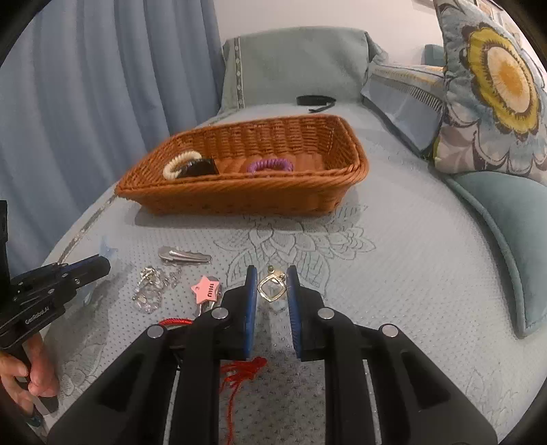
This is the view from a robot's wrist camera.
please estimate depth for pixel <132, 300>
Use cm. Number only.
15.7
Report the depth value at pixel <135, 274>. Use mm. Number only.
181
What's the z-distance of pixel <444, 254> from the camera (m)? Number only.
0.159
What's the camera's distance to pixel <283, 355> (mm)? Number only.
115
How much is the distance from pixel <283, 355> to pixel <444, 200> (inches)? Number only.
11.4
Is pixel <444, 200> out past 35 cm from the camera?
No.
